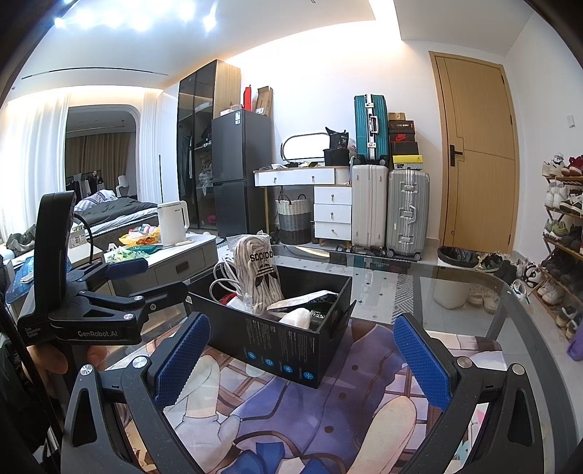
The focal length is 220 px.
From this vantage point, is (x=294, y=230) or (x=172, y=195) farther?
(x=172, y=195)

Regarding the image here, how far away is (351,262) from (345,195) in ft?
4.500

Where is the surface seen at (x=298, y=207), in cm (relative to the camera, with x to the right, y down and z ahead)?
(-3.7, -42.9, 204.8)

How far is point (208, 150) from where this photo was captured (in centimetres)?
232.0

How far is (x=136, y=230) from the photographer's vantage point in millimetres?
1054

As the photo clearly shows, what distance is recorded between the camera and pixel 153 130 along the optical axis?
8.356ft

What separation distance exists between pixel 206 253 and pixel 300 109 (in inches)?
76.11

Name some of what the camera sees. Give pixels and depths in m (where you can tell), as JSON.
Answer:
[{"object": "flat printed packet", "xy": [302, 300], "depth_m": 0.239}, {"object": "printed desk mat", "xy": [277, 419], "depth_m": 0.151}, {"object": "bare glass table", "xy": [456, 292]}]

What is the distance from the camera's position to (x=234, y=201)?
2.231m

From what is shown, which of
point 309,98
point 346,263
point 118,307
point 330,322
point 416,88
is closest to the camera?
point 118,307

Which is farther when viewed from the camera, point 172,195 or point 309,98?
point 172,195

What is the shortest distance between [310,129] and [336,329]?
7.733ft

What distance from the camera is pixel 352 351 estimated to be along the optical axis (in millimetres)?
240

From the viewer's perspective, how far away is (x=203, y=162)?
2433mm

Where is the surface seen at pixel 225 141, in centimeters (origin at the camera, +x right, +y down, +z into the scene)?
(-82.3, -118.8, 206.4)

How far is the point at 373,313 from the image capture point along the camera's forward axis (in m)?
0.339

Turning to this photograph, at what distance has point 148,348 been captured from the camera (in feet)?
0.703

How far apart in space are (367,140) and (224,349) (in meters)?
1.810
